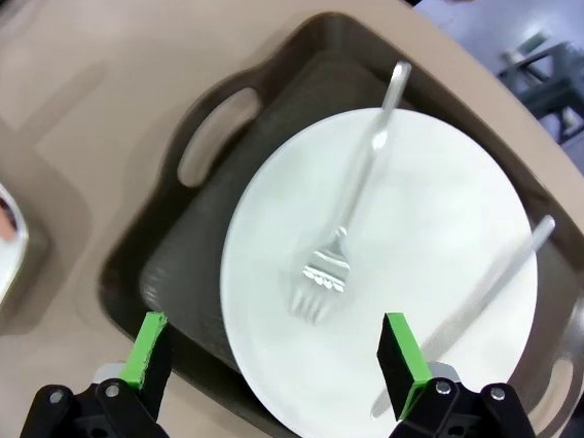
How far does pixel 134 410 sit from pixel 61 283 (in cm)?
20.5

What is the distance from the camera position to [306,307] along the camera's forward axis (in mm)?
257

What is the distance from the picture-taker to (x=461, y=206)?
0.286 meters

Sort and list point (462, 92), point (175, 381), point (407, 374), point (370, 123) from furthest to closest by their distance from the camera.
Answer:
1. point (462, 92)
2. point (370, 123)
3. point (175, 381)
4. point (407, 374)

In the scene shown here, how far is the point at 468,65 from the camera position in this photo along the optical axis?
326mm

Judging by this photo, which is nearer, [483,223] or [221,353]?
[221,353]

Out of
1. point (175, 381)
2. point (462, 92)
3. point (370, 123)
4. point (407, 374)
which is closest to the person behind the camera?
point (407, 374)

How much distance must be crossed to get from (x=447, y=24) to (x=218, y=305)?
156.2cm

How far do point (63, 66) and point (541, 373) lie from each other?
0.529 metres

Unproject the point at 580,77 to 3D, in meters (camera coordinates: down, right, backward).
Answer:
(-0.525, 1.061, -1.003)

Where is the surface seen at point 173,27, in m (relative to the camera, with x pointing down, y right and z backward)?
(-0.164, -0.100, -0.277)

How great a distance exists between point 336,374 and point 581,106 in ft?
4.409

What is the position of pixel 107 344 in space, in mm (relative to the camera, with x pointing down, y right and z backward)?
(91, -134, -237)

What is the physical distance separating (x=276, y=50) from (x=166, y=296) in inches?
7.91

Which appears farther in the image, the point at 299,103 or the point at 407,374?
the point at 299,103

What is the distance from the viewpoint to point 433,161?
281 mm

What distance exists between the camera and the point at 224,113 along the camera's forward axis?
274 millimetres

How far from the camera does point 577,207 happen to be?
329mm

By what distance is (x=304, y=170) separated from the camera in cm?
25.7

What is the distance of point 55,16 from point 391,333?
36.9 cm

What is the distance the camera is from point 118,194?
25.3cm

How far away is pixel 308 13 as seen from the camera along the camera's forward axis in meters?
0.300

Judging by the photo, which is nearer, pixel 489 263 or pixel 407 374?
pixel 407 374
